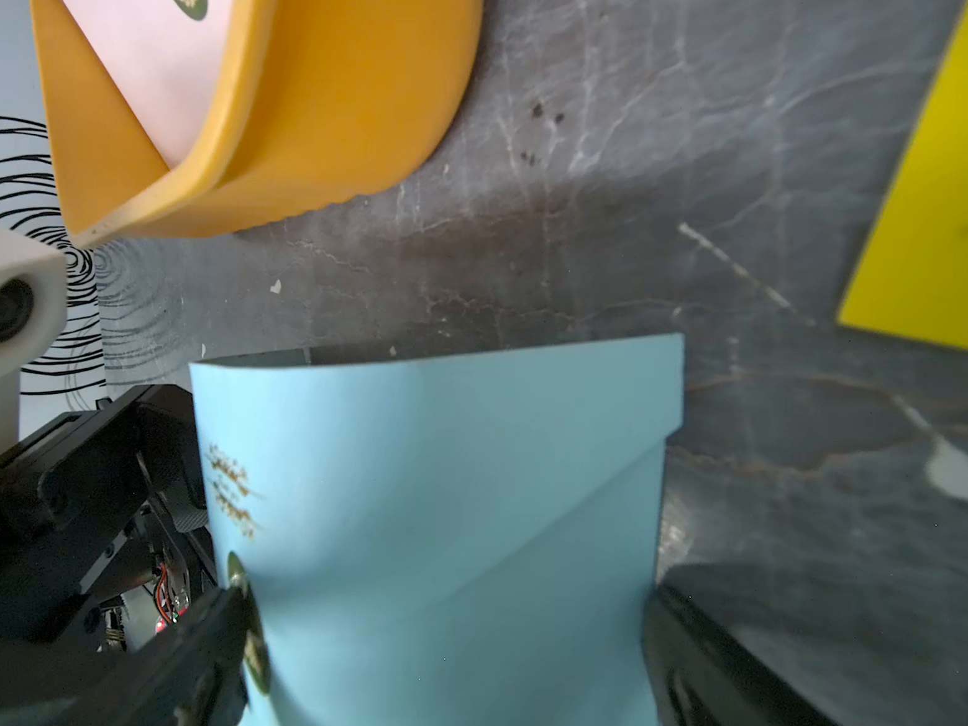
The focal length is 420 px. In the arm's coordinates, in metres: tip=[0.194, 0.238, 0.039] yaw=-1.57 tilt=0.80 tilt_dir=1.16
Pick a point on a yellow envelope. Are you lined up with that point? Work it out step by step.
Yellow envelope: at (917, 277)
Where the gripper would land if lowered vertically: (446, 608)
Error right in the image ≈ 0.065 m
Error up in the image ≈ 0.069 m
Image right, in the arm's axes = (cos(yaw), sin(yaw)) = (cos(-1.57), sin(-1.57)) = (0.001, -1.000)
Image up, in the arm's axes = (-sin(yaw), cos(yaw)) = (1.000, 0.001)
Move = error right × image right + error up × image up = 0.065 × (0.001, -1.000) + 0.069 × (1.000, 0.001) = (0.069, -0.065) m
New position = tip + move = (0.194, 0.238) + (0.069, -0.065) = (0.263, 0.173) m
Distance to move = √(0.069² + (-0.065)²) = 0.095 m
Lined up (within 0.02 m)? 0.095 ≥ 0.02, so no
